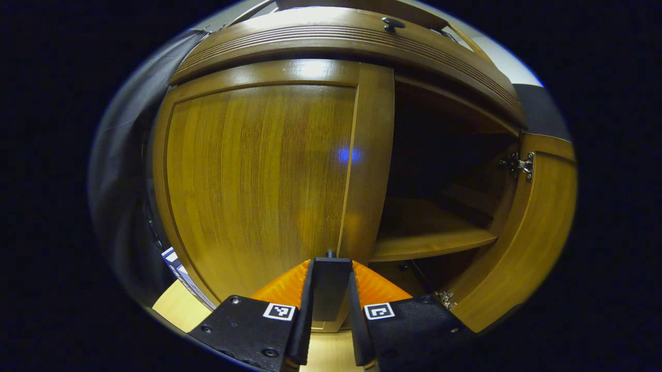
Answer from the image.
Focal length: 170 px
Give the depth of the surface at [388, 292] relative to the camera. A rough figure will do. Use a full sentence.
Measured from the camera, the surface at [388, 292] is 8 cm away.
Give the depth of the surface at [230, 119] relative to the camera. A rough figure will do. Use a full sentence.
Measured from the camera, the surface at [230, 119] is 11 cm away.
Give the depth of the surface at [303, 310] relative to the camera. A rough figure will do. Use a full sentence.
Measured from the camera, the surface at [303, 310] is 7 cm away.
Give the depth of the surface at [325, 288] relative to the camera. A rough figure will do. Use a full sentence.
Measured from the camera, the surface at [325, 288] is 12 cm away.
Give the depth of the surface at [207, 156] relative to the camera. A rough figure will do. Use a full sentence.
Measured from the camera, the surface at [207, 156] is 12 cm away.
